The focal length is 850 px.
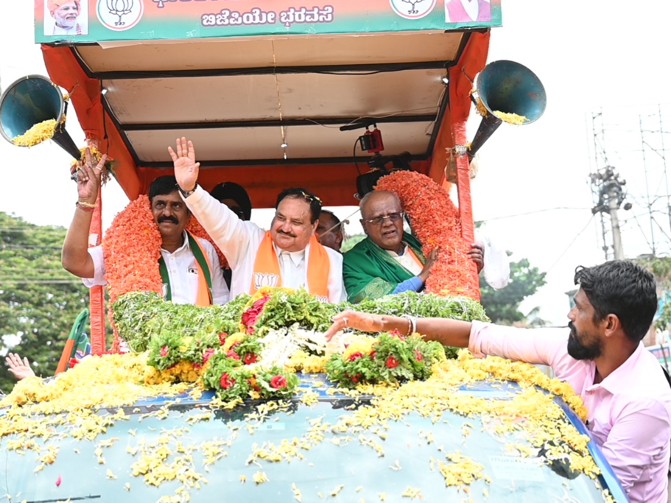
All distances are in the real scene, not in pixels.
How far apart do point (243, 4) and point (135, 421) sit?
2.61 meters

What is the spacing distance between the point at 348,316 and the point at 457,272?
1.69m

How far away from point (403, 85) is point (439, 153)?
34.0 inches

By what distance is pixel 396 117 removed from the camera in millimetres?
6467

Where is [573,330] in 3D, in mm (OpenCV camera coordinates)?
(956, 318, 3441)

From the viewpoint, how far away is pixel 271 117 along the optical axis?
6.45m

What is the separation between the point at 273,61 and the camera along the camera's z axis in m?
5.61

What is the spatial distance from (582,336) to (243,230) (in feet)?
9.06

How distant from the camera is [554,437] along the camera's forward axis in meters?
3.01

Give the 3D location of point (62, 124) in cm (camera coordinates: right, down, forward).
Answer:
(-168, -78, 513)

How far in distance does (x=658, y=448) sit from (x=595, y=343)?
0.45 metres

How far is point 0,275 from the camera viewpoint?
26549 mm

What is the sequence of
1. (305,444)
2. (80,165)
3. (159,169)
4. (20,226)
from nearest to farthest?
(305,444) < (80,165) < (159,169) < (20,226)

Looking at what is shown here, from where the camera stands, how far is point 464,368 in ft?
12.1

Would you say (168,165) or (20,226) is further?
(20,226)

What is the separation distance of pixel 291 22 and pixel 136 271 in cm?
180

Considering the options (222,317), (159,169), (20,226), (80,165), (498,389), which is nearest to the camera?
(498,389)

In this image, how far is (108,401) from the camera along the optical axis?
3125 mm

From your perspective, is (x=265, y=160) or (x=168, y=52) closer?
(x=168, y=52)

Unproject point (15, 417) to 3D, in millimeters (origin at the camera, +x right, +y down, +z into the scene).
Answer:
(-1178, 614, 3073)

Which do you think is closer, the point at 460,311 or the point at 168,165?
the point at 460,311

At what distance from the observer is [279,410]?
3.03m

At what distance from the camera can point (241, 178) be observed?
7226 mm
